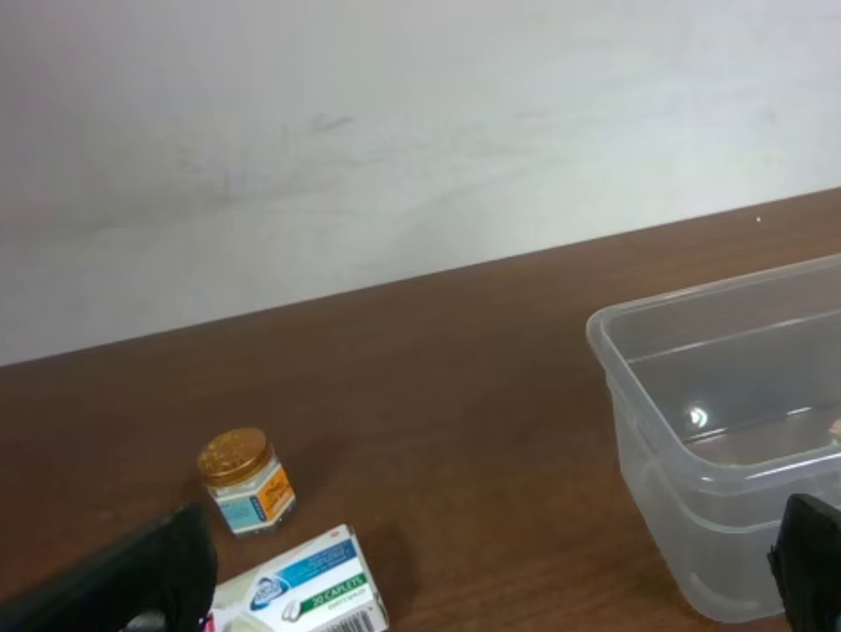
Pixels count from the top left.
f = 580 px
**Question:** What's the fingertip-to-target distance if the target is the container @ <831, 377>?
**Answer:** The fingertips are 31.8 cm from the container @ <831, 377>.

**Question:** Tell me whether the jaws would still fall short of the jar @ <241, 471> once pushed 10 cm along their axis.
**Answer:** Yes.

**Question:** Relative to where the hand is now, is the jar @ <241, 471> left or right?
**Answer:** Easy: left.

